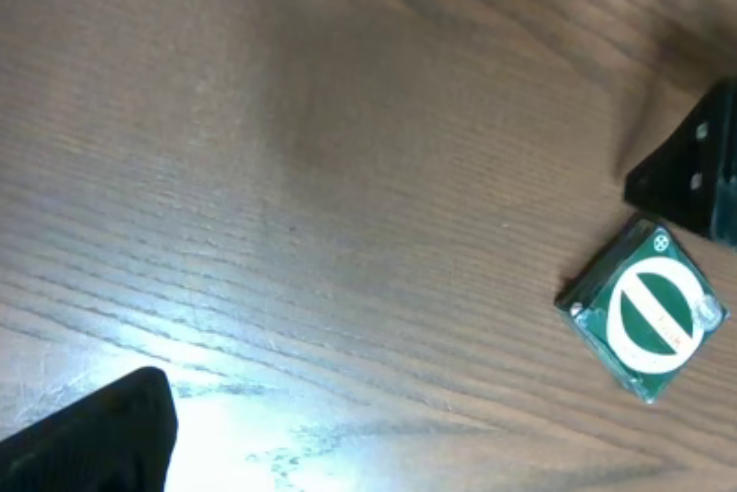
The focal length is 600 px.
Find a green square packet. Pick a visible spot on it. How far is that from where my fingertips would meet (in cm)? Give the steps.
Where the fingertips would meet: pixel (449, 402), depth ≈ 9.5 cm
Green square packet: pixel (642, 308), depth ≈ 28.9 cm
Forward = object depth - fingertip depth = 28.9 - 9.5 = 19.4 cm
Right of the fingertips ≈ 9.1 cm
Down from the fingertips ≈ 2.3 cm
Straight-line distance = sqrt(forward^2 + right^2 + down^2) = sqrt(19.4^2 + 9.1^2 + 2.3^2) = 21.6 cm
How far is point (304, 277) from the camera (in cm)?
26.4
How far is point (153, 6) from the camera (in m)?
0.24
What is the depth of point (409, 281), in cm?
27.8
